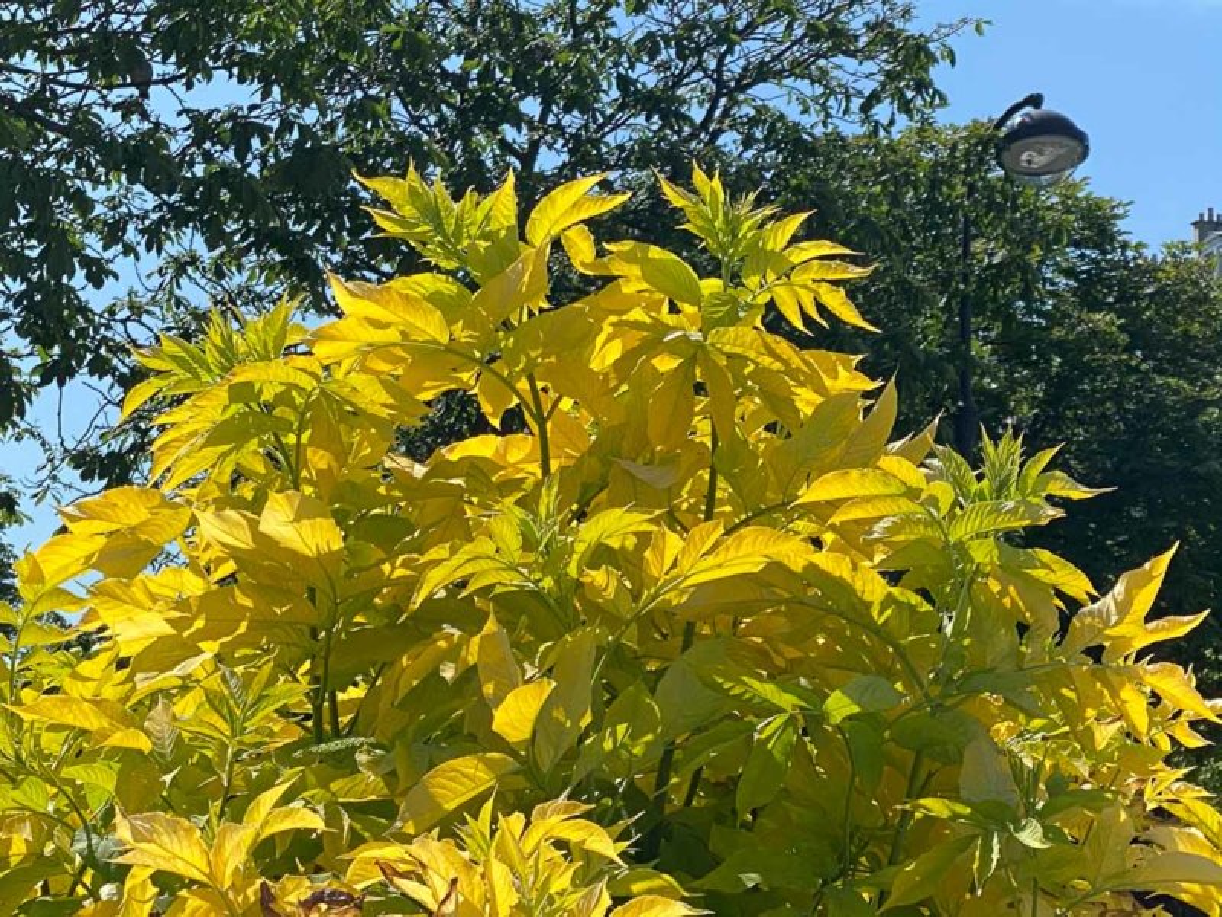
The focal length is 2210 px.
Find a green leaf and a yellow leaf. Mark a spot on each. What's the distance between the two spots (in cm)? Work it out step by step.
Green leaf: at (766, 764), depth ≈ 200.5 cm
Yellow leaf: at (565, 700), depth ≈ 192.2 cm
Difference across the image ≈ 19.2 cm
Depth difference = 200.5 - 192.2 = 8.3 cm
Total distance = √(difference across the image² + depth difference²) = √(19.2² + 8.3²) = 20.9 cm
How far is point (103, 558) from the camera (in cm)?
226.1
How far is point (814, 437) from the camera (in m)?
2.185
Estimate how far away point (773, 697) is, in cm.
199.4
